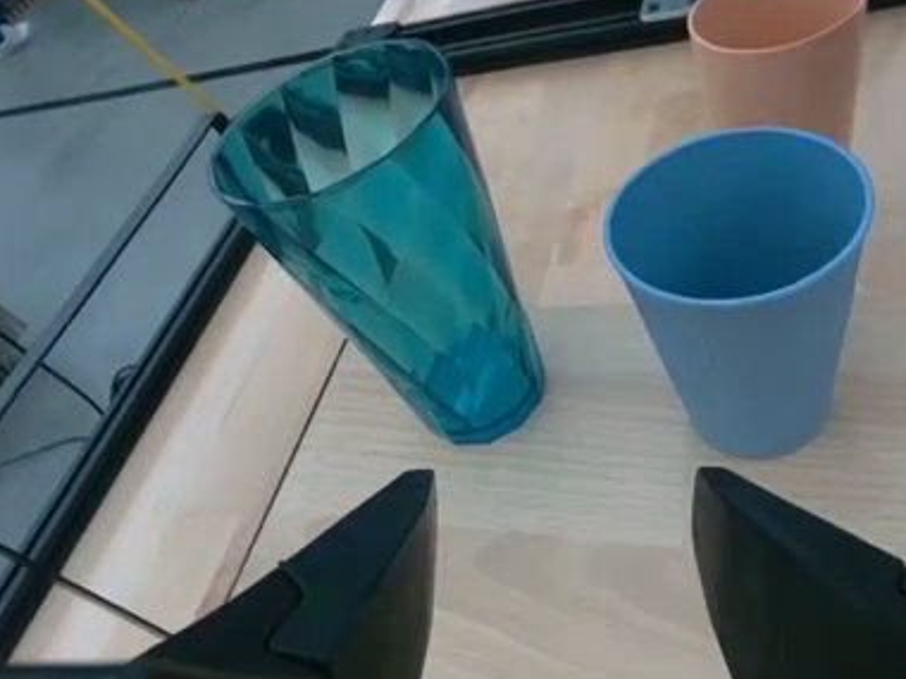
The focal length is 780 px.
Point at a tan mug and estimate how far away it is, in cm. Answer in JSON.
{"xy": [780, 53], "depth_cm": 32.9}
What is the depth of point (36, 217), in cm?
275.1
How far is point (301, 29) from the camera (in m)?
3.071
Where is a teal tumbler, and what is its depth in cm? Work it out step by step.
Pixel: (365, 139)
Endpoints: (312, 65), (422, 420)
Apparent span = √((422 − 312)² + (420 − 65)²) = 372 px
Actual span ≈ 14.9 cm
Depth = focal length × actual span / apparent span = 780 × 14.9 / 372 = 31.2 cm
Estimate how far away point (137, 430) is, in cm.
50.3
